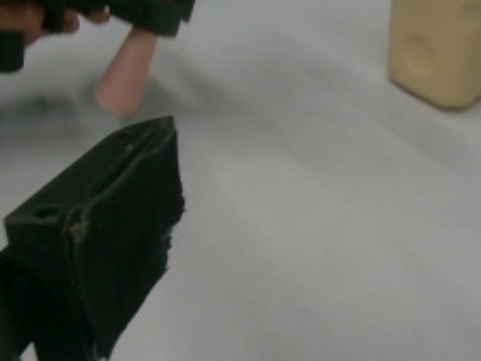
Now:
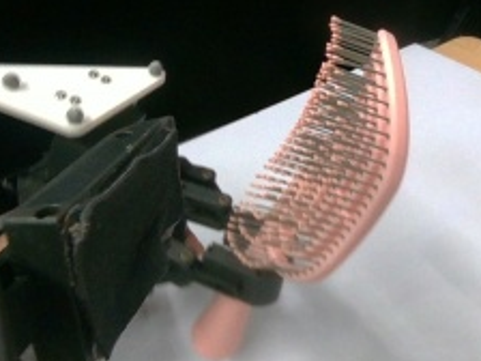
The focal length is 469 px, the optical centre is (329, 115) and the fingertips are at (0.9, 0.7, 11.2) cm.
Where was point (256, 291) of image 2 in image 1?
[160, 16]
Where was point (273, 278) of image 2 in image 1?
[176, 5]
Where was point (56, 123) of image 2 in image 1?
out of view
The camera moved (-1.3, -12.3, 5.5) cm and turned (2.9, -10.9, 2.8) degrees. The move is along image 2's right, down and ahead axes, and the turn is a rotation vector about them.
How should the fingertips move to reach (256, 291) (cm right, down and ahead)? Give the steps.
Same point in image 1: (160, 16)
Lens distortion: small
Without the rotation = (160, 16) rotated by (-2.9, 10.9, -2.8) degrees = (253, 51)
Disparity in y = 51 − 291 = -240 px
Pixels from centre = 51 − 115 = -64 px
Depth = (focal length × move down − pixels from centre × move ahead) / disparity = (469 × (-12.3) − (-64) × 5.5) / (-240) = (-5768.7 − (-352)) / (-240) = -5416.7 / (-240) = 22.6 cm
Right of the camera = (x − centre x) × depth / focal length = (256 − 329) × 22.6 / 469 = -3.5 cm
Down from the camera = (y − centre y) × depth / focal length = (291 − 115) × 22.6 / 469 = 8.5 cm
From the fingertips = (right, down, depth) − fingertips = (-3.5, 8.5, 22.6) − (0.9, 0.7, 11.2) = (-4.4, 7.8, 11.4) cm
Would closing now pinch that exact spot? no
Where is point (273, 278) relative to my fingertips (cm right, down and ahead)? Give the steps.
Same point in image 1: (176, 5)
Lens distortion: small
Without the rotation = (176, 5) rotated by (-2.9, 10.9, -2.8) degrees = (267, 39)
Disparity in y = 39 − 278 = -239 px
Pixels from centre = 39 − 115 = -76 px
Depth = (focal length × move down − pixels from centre × move ahead) / disparity = (469 × (-12.3) − (-76) × 5.5) / (-239) = (-5768.7 − (-418)) / (-239) = -5350.7 / (-239) = 22.4 cm
Right of the camera = (x − centre x) × depth / focal length = (273 − 329) × 22.4 / 469 = -2.7 cm
Down from the camera = (y − centre y) × depth / focal length = (278 − 115) × 22.4 / 469 = 7.8 cm
From the fingertips = (right, down, depth) − fingertips = (-2.7, 7.8, 22.4) − (0.9, 0.7, 11.2) = (-3.6, 7.1, 11.2) cm
Would closing now pinch that exact spot? no
